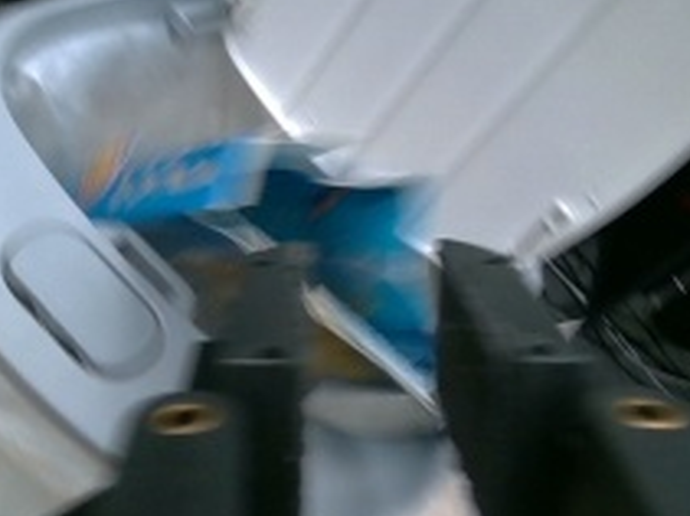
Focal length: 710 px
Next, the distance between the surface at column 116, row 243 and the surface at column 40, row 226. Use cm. About 1.8 centimeters
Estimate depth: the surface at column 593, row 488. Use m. About 0.071 meters
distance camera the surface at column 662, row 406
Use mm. About 74 millimeters
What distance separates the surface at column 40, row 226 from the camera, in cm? About 16.3 centimeters
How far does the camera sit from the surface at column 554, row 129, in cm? About 24.2 centimeters
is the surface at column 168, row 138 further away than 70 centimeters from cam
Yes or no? No
